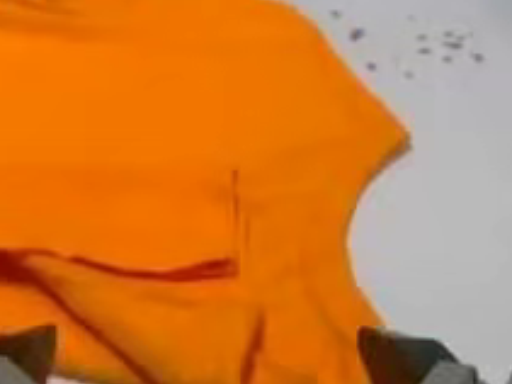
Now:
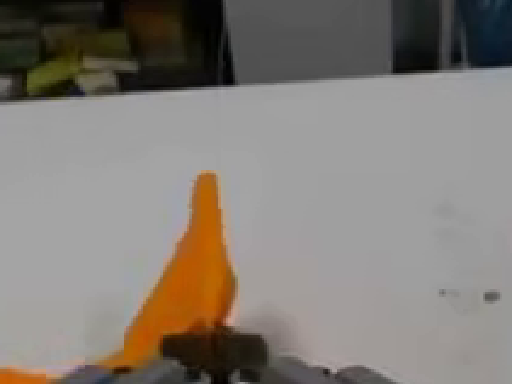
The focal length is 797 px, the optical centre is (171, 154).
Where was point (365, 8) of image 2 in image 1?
hidden
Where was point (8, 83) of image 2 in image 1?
out of view
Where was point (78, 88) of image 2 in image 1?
hidden
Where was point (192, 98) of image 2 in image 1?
out of view
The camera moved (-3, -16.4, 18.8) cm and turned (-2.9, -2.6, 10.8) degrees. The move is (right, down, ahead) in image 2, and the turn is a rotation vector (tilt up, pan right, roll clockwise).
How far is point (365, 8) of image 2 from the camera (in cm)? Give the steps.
Same point in image 1: hidden, so can't triangulate
Depth ≈ 141.0 cm
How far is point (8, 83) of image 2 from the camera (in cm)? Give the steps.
Same point in image 1: out of view, so can't triangulate
Depth ≈ 179.5 cm
